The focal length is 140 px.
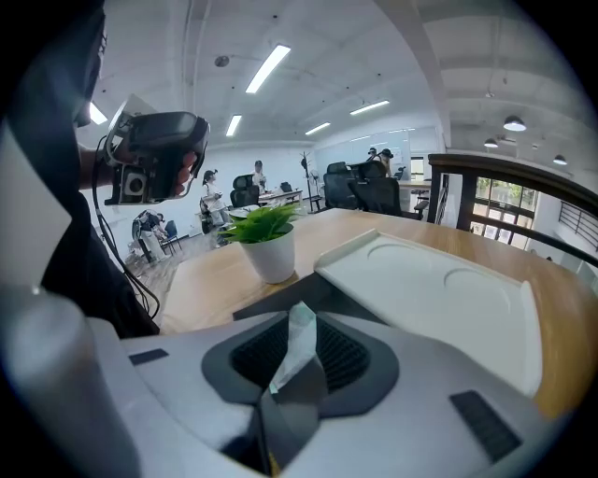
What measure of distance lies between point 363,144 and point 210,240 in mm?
6021

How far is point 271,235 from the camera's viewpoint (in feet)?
0.851

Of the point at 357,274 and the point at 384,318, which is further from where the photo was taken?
the point at 357,274

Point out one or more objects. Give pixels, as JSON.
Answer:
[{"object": "lid", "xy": [439, 299]}]

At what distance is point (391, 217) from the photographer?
528mm

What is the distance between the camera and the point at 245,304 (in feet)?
0.779

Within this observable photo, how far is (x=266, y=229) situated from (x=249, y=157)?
5444 mm

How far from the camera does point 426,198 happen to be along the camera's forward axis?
7.502 ft

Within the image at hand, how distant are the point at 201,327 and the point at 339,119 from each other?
6.848m

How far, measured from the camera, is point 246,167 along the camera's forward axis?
4450 millimetres

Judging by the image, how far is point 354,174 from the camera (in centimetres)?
104.0

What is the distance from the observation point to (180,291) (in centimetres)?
28.6

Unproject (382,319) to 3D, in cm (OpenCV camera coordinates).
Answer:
(7.3, 6.8, 10.6)

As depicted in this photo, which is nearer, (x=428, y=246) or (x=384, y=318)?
(x=384, y=318)

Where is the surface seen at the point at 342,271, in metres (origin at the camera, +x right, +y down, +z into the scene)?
(0.052, 0.035, 0.170)

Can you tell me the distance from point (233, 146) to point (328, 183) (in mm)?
4031

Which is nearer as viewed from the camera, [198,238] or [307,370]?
[307,370]

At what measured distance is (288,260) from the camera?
10.44 inches
